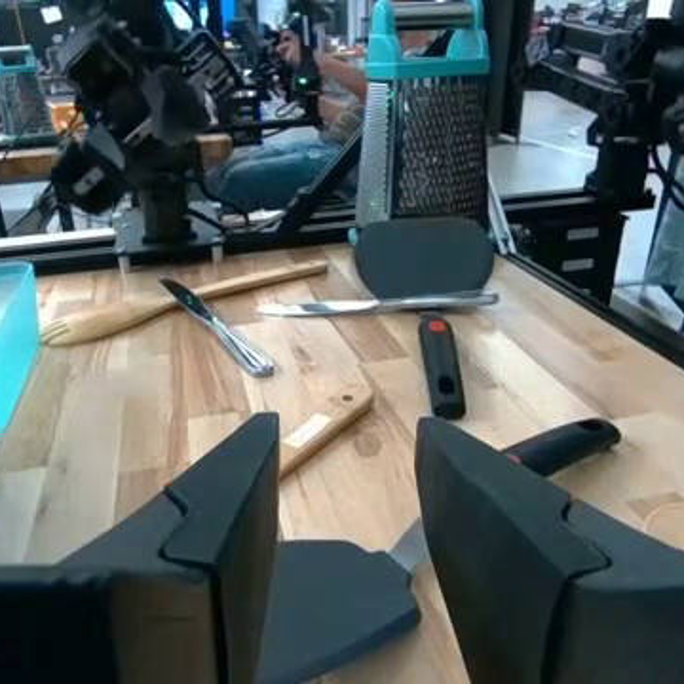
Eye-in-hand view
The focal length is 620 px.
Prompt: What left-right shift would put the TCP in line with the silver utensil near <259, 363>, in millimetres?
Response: 43 mm to the left

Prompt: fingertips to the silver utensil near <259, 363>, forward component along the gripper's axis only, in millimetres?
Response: approximately 359 mm

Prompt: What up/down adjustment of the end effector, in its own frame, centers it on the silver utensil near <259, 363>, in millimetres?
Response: 123 mm down

